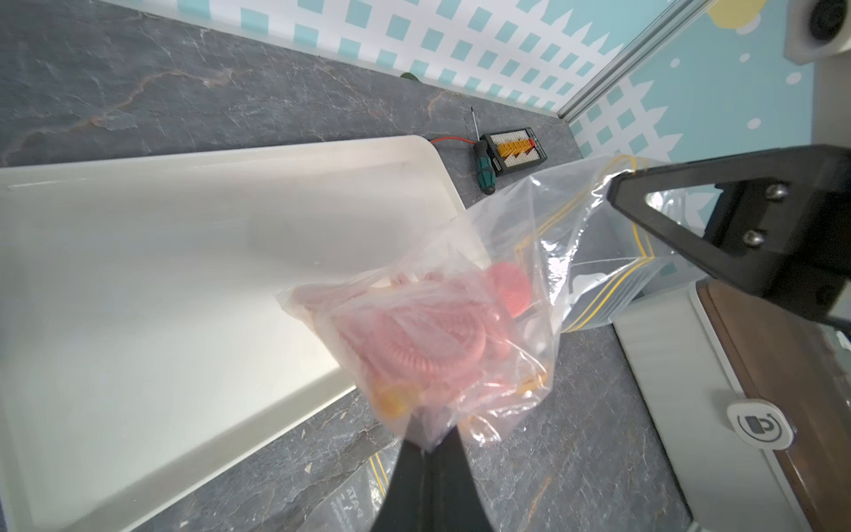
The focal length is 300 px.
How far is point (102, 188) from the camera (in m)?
0.220
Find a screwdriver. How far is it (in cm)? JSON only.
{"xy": [480, 148], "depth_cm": 46.5}
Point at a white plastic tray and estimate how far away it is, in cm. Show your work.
Pixel: (161, 368)
Edge pixels: (215, 152), (240, 458)
Span in the image = √((240 - 215)² + (458 - 152)²) = 307 px
True span ≈ 23.1 cm
Distance from the camera = focal length × true span / span in the image = 300 × 23.1 / 307 = 22.6 cm
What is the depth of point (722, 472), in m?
0.395
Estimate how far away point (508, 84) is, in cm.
60.3
